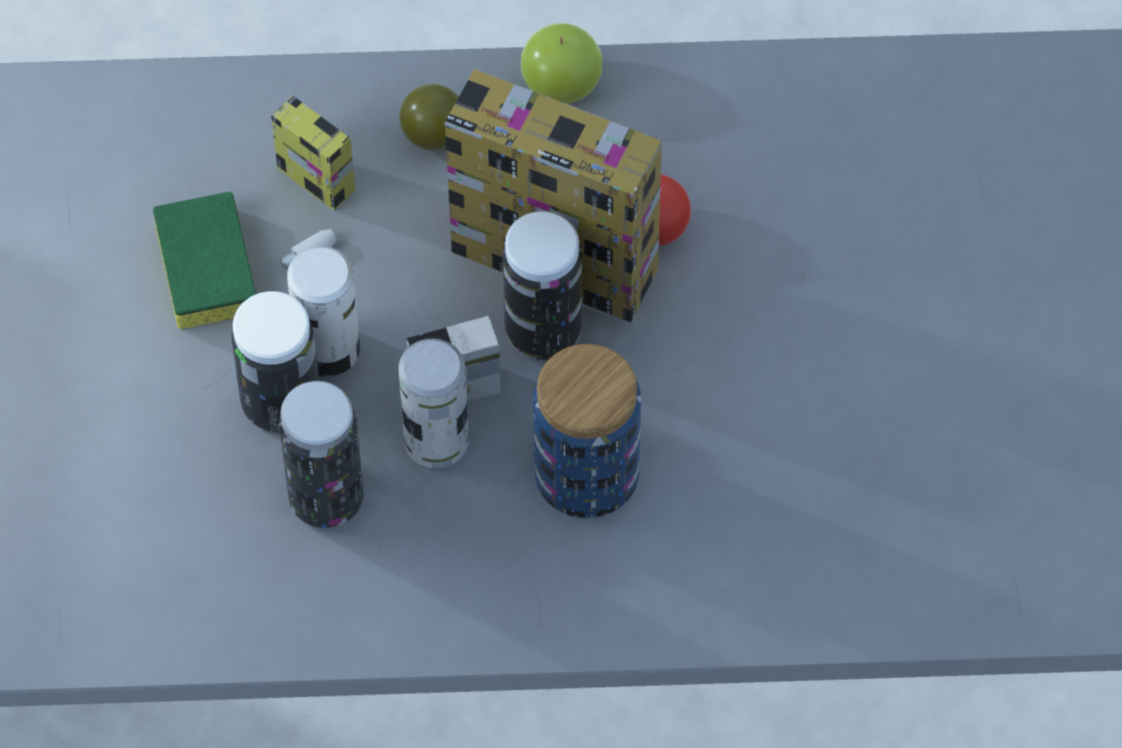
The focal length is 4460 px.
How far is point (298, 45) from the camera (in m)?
4.741
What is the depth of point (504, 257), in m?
3.605
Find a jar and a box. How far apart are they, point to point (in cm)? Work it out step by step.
Jar: pixel (272, 355), depth ~ 356.0 cm
Box: pixel (559, 174), depth ~ 355.9 cm
Gap across the image ~ 27.1 cm
Depth gap = 356.0 - 355.9 = 0.1 cm
Straight-line distance = sqrt(gap across the image**2 + depth gap**2) = sqrt(27.1**2 + 0.1**2) = 27.1 cm
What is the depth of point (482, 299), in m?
3.733
